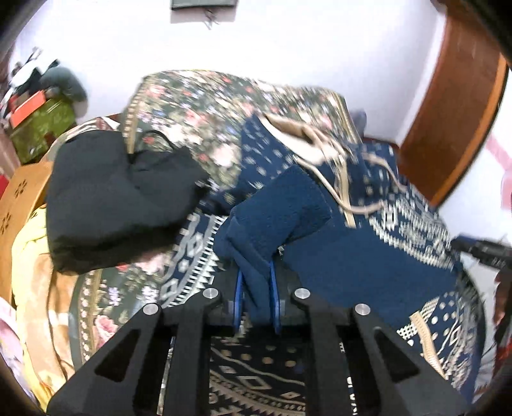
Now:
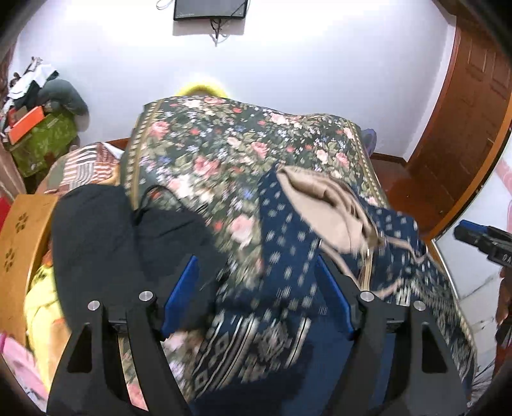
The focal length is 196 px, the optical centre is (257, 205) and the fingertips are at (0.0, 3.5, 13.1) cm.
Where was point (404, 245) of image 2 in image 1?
[380, 162]
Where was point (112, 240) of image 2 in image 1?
[106, 167]
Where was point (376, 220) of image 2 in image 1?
[351, 149]
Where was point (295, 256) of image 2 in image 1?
[270, 164]
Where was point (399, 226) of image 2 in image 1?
[374, 150]
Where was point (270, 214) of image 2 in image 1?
[250, 137]
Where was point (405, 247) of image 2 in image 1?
[382, 164]
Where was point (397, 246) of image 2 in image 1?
[374, 163]
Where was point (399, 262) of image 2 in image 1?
[377, 177]
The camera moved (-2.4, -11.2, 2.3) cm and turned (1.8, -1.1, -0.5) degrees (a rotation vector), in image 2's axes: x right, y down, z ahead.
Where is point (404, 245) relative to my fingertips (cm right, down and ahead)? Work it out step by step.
Match in image 1: (380, 162)
Lens distortion: too large to triangulate
Depth ≈ 22.2 cm
Right of the camera ≈ 21.6 cm
Down from the camera ≈ 5.9 cm
Offset = (right, down, depth) − fingertips = (21.6, 5.9, 22.2) − (0.0, 3.5, 13.1) = (21.6, 2.4, 9.1) cm
Would closing now pinch that exact spot? no
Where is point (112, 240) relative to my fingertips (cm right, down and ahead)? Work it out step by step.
Match in image 1: (106, 167)
Lens distortion: too large to triangulate
Depth ≈ 23.7 cm
Right of the camera ≈ -22.1 cm
Down from the camera ≈ 5.4 cm
Offset = (right, down, depth) − fingertips = (-22.1, 5.4, 23.7) − (0.0, 3.5, 13.1) = (-22.1, 1.9, 10.6) cm
Would closing now pinch that exact spot? no
